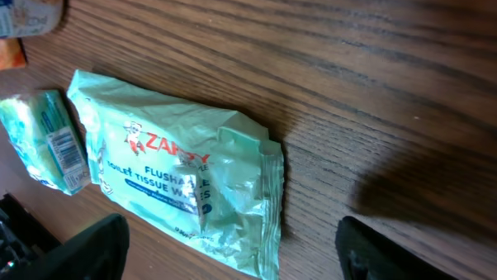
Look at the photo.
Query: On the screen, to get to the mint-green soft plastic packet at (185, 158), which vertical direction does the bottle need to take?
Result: down
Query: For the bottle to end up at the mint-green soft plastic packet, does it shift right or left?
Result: right
